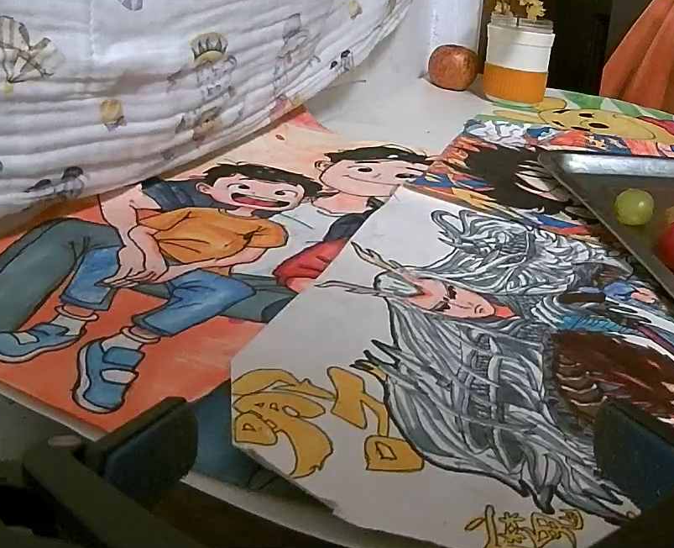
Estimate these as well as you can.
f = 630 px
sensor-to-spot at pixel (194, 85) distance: 336 millimetres
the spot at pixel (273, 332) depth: 232 millimetres
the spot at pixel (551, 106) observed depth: 714 millimetres
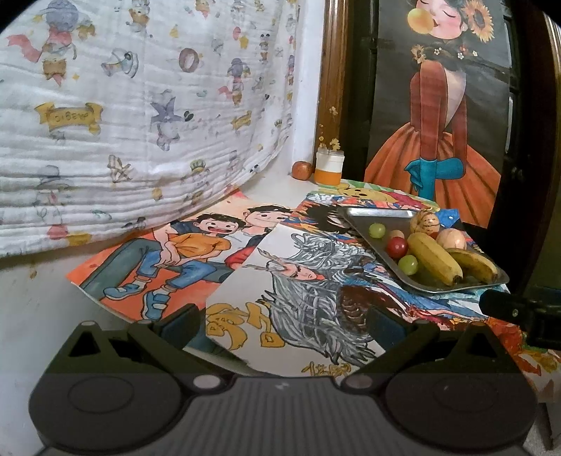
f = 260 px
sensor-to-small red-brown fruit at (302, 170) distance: 758 millimetres
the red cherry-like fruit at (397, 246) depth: 319 millimetres
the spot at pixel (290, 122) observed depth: 638 millimetres
